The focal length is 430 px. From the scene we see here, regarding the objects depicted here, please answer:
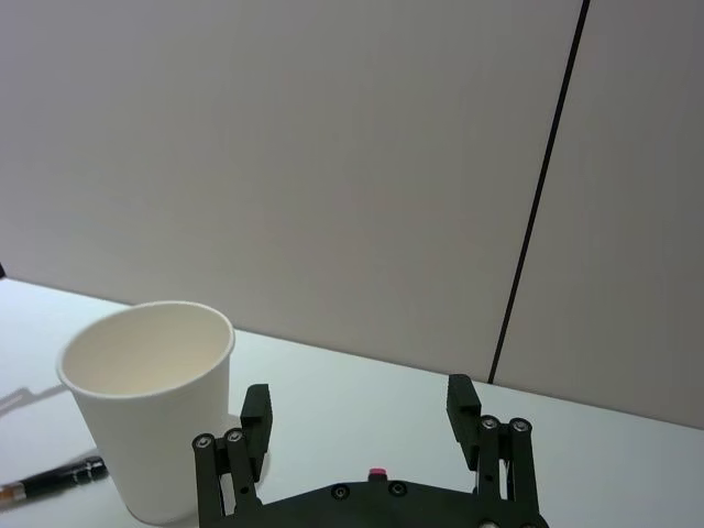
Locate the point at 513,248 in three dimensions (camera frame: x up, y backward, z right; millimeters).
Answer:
(13, -338, 127)

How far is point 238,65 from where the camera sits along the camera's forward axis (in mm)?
339

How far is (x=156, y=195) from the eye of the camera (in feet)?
1.38

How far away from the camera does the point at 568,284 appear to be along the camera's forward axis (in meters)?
0.34

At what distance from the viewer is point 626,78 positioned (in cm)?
26.9

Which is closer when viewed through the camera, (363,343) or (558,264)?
(558,264)

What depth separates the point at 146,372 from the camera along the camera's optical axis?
0.915 feet

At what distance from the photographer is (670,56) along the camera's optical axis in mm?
258

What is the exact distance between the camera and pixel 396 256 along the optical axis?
0.37 meters

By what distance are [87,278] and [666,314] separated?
0.57 meters

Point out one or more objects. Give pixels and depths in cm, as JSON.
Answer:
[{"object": "black pen", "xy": [50, 480], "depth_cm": 28.5}, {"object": "white paper cup", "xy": [155, 408], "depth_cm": 22.2}]

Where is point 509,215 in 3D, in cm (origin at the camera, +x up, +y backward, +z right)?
(3.7, -32.7, 12.1)

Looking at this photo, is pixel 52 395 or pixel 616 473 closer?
pixel 616 473

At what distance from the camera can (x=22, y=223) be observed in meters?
0.49

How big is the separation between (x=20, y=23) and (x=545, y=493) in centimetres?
56.7

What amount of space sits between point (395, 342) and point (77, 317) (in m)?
0.35

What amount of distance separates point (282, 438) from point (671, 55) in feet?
1.21

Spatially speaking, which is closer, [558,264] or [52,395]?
[558,264]
